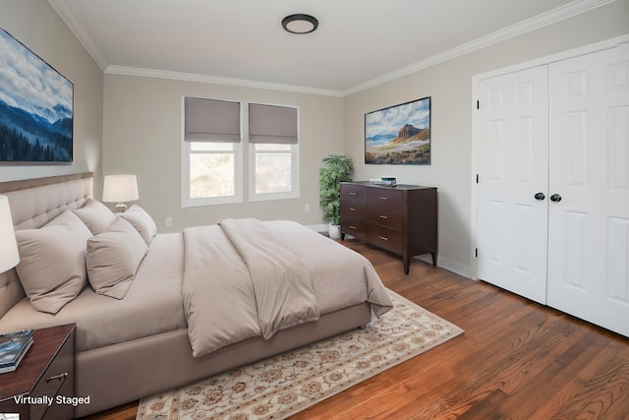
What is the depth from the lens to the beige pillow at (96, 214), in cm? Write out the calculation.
Edge pixels: (85, 203), (107, 228)
Physical size across the view ≈ 25.2 cm
Size in pixels = √((107 − 85)² + (228 − 203)²) = 33 px
Focal length ≈ 320 px
Depth = focal length × physical size / size in pixels = 320 × 25.2 / 33 = 244.4 cm
